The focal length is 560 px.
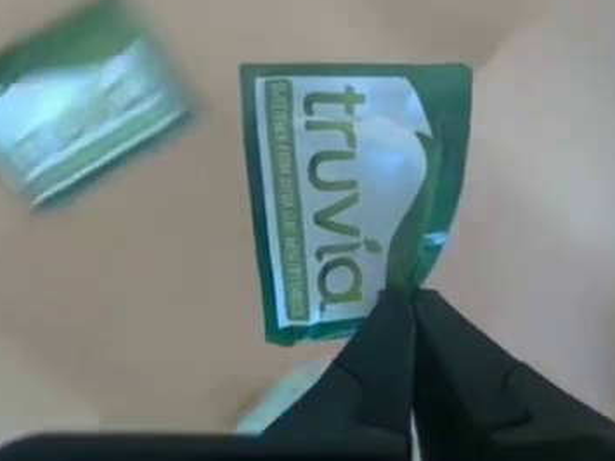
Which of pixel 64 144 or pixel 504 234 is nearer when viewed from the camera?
pixel 64 144

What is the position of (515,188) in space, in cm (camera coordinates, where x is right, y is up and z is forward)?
(7.1, 1.4, 18.7)

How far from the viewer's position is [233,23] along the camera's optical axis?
162 mm

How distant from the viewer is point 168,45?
0.161 m

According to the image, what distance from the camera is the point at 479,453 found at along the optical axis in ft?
0.200

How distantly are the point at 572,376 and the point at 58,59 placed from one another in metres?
0.201

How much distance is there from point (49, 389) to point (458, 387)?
0.146 metres

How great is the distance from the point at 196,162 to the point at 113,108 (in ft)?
0.088

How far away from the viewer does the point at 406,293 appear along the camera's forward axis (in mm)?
102

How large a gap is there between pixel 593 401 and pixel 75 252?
191 mm

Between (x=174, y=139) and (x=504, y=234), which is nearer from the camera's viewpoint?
(x=174, y=139)

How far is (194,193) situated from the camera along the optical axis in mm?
170

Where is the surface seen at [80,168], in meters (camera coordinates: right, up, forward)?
(-0.063, 0.017, 0.162)

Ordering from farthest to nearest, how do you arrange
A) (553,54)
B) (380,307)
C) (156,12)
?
(553,54) → (156,12) → (380,307)

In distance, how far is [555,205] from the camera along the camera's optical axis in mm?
191

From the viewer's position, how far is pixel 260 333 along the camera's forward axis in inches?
7.16

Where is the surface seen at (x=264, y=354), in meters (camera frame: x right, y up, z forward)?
(-0.014, -0.040, 0.183)

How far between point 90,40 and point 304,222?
3.74 inches

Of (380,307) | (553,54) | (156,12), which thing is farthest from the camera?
(553,54)

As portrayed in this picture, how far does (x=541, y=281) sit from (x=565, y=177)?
1.47 inches

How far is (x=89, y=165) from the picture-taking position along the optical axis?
0.163 metres

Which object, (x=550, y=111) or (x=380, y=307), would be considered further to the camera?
(x=550, y=111)

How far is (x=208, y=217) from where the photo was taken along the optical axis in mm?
172
